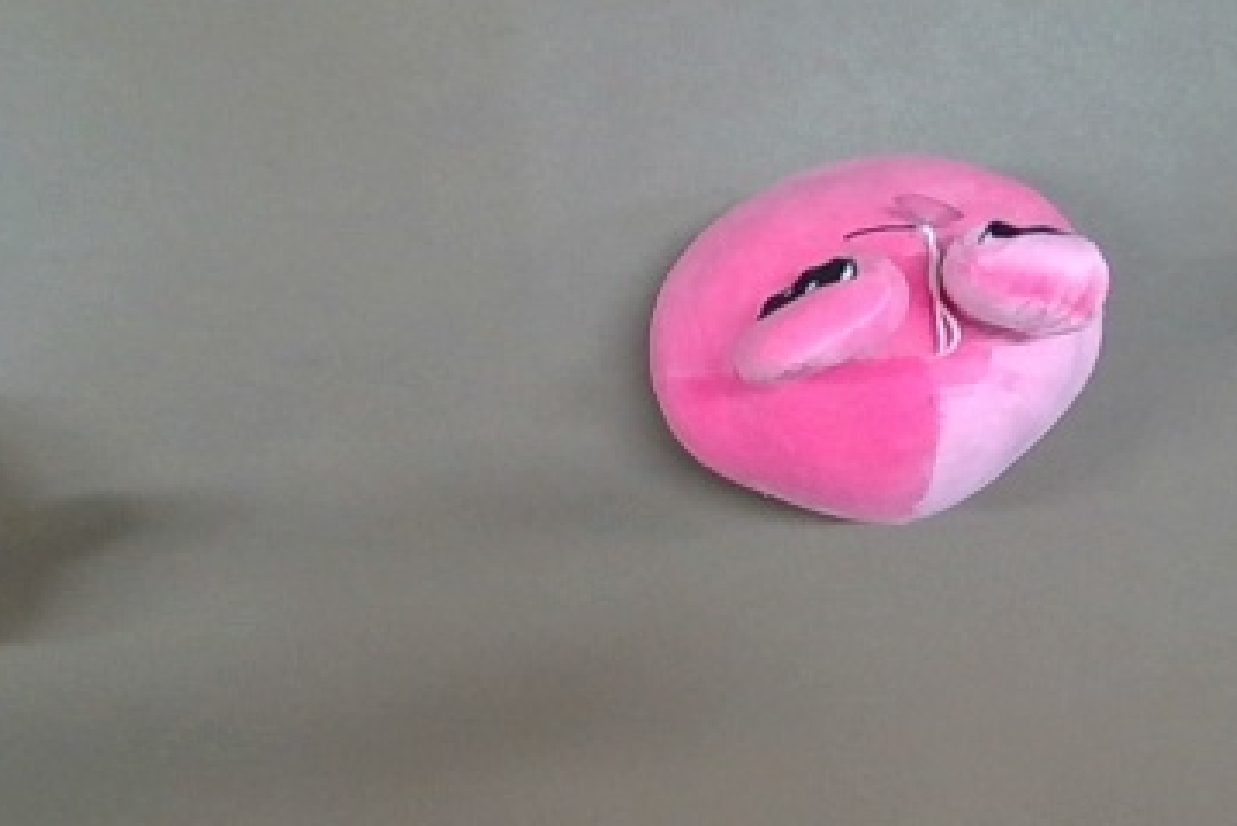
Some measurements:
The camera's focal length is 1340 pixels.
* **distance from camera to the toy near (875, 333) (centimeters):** 46.0
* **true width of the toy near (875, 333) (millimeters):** 174
